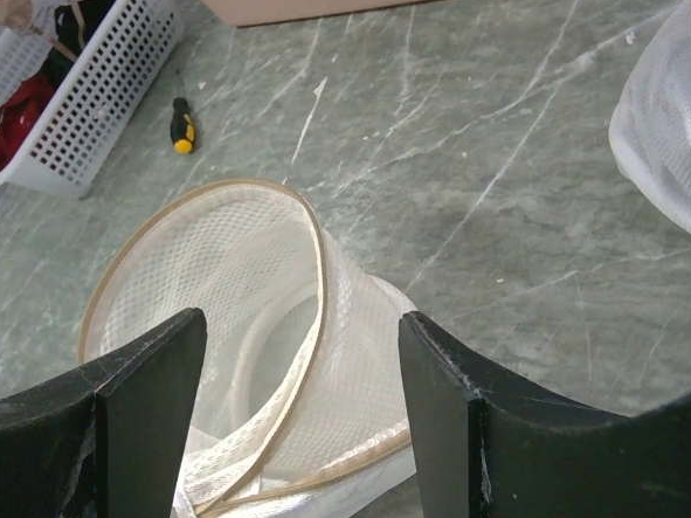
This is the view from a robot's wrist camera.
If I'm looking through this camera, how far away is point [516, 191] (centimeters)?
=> It's about 36.3 cm away.
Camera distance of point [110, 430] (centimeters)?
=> Maybe 8.1 cm.
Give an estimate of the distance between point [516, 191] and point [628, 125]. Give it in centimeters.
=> Just about 9.5 cm.
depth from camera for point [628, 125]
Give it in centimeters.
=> Around 27.7 cm.
